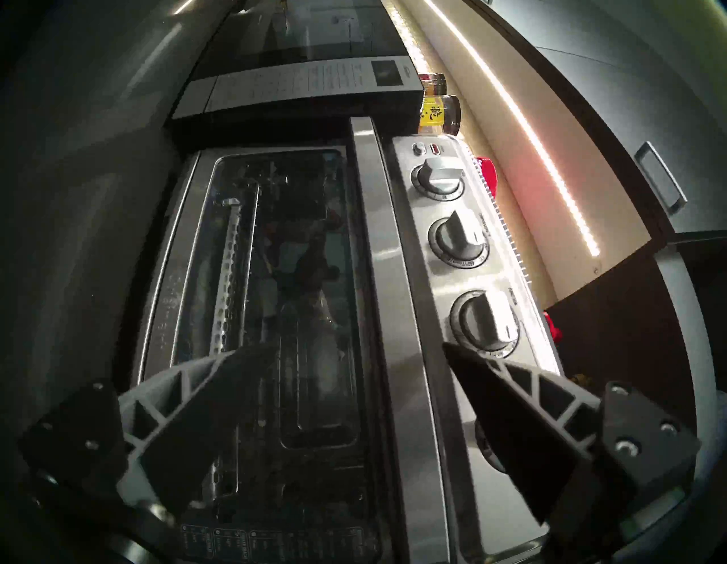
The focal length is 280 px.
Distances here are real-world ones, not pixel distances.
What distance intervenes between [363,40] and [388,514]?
1.641 feet

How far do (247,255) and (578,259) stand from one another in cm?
58.8

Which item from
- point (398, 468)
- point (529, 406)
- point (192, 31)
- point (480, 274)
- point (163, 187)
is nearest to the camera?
point (529, 406)

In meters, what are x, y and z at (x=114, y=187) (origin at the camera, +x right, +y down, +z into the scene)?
(-0.218, -0.078, 0.210)

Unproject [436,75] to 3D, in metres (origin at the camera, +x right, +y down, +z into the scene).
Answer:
(0.190, -0.497, 0.632)

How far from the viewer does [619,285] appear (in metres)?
0.36

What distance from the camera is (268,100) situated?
279 millimetres

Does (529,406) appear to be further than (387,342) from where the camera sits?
No

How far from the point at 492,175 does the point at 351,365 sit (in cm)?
56.5

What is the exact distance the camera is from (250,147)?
0.28 m

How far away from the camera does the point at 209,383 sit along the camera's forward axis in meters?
0.07

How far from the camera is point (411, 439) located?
116 mm

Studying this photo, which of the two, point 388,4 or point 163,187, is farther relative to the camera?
point 388,4

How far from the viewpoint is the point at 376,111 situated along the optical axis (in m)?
0.30

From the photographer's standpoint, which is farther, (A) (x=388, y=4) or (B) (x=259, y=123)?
(A) (x=388, y=4)

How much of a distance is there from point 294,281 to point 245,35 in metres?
0.43

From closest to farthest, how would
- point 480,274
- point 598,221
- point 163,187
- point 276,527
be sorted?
point 276,527 → point 480,274 → point 163,187 → point 598,221

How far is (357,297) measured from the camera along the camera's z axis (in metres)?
0.20

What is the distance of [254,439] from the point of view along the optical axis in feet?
0.54

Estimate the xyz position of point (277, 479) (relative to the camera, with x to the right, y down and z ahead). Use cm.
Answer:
(-5.0, 12.3, 15.2)

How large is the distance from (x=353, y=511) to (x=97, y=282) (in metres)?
0.25

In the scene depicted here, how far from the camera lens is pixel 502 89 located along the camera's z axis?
64.9 cm

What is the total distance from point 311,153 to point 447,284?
0.627ft
